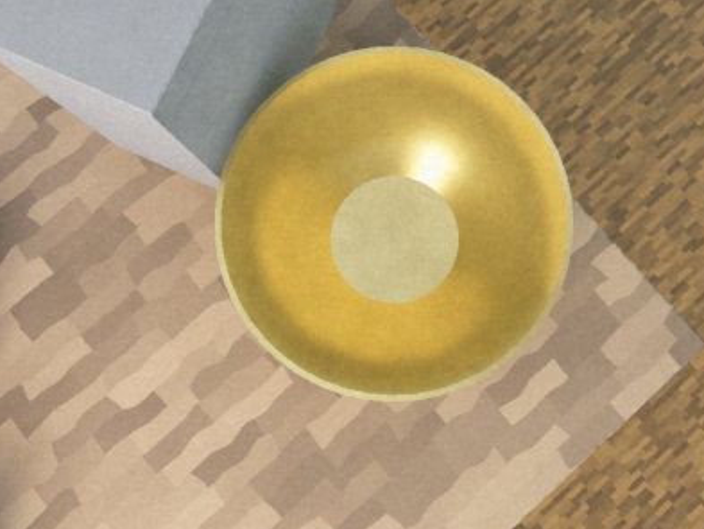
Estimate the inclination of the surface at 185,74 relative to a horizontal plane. about 90 deg
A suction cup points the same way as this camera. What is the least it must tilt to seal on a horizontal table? about 6 deg
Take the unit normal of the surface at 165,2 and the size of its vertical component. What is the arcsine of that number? about 90 deg
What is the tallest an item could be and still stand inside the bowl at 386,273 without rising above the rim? about 88mm
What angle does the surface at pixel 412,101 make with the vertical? about 31 deg
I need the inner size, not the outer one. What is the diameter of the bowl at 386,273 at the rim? about 181mm
